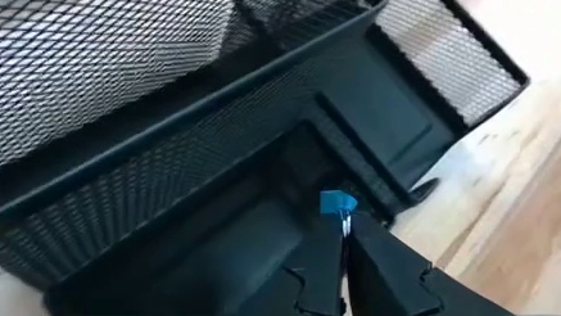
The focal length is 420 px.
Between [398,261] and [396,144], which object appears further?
[396,144]

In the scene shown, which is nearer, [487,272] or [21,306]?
[21,306]

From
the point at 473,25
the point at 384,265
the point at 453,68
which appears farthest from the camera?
the point at 453,68

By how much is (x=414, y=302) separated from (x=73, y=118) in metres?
0.145

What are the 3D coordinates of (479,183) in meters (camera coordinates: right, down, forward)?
(0.111, 0.014, 0.222)

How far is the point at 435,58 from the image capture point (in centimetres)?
23.4

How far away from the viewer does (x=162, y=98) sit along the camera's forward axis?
18.3 centimetres

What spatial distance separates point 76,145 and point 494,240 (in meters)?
0.201

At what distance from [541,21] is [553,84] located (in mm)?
62

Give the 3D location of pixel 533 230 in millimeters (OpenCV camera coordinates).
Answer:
(141, 40, 220)

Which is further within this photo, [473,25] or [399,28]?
[399,28]

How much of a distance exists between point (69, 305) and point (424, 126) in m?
0.183

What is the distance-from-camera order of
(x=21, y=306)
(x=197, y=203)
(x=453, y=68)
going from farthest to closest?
1. (x=453, y=68)
2. (x=197, y=203)
3. (x=21, y=306)

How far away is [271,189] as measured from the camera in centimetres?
18.1

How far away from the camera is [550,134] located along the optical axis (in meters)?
0.258

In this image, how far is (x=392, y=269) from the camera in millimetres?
71

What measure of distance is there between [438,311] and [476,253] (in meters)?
0.167

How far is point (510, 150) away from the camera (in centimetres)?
24.1

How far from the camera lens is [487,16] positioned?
0.952ft

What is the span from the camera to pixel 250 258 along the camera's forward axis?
0.549ft

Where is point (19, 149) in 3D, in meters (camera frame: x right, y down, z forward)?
(-0.092, -0.003, 0.154)

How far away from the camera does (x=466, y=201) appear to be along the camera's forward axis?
214mm

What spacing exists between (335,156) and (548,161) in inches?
6.76
